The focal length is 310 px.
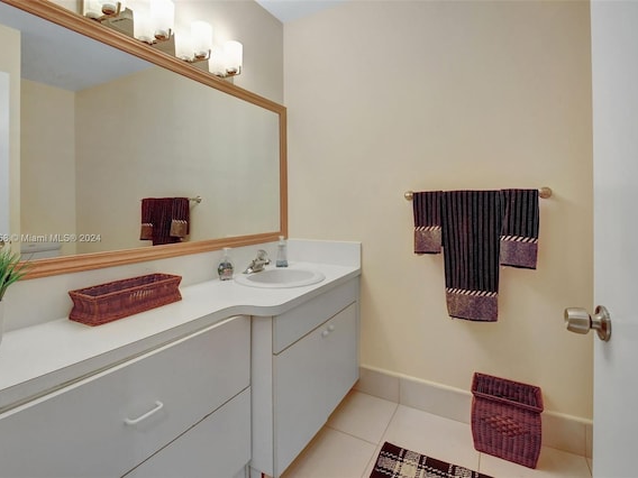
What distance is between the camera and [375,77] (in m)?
1.67

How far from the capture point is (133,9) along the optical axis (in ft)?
3.77

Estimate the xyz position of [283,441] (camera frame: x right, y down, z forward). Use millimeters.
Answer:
(-129, 735, 1119)

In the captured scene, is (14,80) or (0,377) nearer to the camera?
(0,377)

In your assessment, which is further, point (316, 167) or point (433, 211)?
point (316, 167)

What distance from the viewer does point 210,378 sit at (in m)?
0.94

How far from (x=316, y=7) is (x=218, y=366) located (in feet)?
6.40

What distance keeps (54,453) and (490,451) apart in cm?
157

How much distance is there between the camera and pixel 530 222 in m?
1.30

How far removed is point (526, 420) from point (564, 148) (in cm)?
115

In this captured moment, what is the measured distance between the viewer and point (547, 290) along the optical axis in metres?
1.37

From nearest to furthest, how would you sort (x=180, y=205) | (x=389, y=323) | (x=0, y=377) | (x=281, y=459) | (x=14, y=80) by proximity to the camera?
(x=0, y=377), (x=14, y=80), (x=281, y=459), (x=180, y=205), (x=389, y=323)

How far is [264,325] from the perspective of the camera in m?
1.09

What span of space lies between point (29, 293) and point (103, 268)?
21cm

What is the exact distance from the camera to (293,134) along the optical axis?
193 centimetres

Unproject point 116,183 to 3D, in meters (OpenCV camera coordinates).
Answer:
(-0.74, -0.20, 1.13)

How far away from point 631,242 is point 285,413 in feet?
3.59

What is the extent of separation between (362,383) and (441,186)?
46.8 inches

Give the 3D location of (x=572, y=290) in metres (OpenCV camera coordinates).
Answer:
(1.08, 0.22, 1.32)

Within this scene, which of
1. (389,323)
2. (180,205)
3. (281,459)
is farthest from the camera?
(389,323)

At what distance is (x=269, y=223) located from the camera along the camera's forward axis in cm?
186

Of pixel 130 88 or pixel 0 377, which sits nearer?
pixel 0 377

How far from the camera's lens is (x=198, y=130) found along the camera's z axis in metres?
1.44
